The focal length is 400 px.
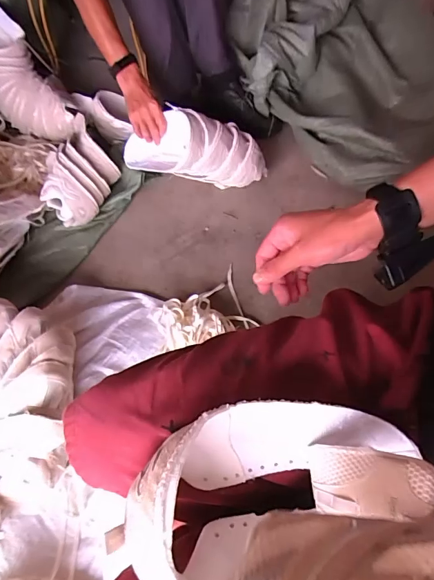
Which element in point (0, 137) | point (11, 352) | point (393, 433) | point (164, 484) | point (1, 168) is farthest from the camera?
point (0, 137)

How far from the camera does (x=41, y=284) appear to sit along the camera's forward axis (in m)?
1.00

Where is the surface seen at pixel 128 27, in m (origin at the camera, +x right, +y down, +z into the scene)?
(-0.231, -0.676, 1.105)

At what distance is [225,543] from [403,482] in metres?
0.15

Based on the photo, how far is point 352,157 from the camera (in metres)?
1.05

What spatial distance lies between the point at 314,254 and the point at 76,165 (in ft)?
2.61

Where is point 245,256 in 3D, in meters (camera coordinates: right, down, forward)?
(0.071, -0.081, 1.019)

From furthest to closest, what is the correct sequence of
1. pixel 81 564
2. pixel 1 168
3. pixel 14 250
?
pixel 1 168 > pixel 14 250 > pixel 81 564

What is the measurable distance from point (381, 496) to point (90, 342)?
729 millimetres

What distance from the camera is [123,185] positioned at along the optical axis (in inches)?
44.88

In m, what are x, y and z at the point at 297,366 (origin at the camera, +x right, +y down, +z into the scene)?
(0.074, 0.071, 0.363)

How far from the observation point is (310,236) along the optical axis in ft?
1.37

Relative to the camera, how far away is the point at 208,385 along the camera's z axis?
0.35 m

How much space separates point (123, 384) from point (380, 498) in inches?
8.83

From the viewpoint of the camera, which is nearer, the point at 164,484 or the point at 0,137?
the point at 164,484

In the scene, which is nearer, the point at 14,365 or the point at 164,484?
the point at 164,484

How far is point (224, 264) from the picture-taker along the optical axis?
1.02 m

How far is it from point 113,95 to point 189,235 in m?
0.50

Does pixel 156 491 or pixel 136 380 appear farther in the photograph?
pixel 136 380

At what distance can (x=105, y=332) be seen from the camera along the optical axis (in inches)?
35.09

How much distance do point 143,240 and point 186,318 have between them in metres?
0.30

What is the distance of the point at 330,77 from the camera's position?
1.19 metres

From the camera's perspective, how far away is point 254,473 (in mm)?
341
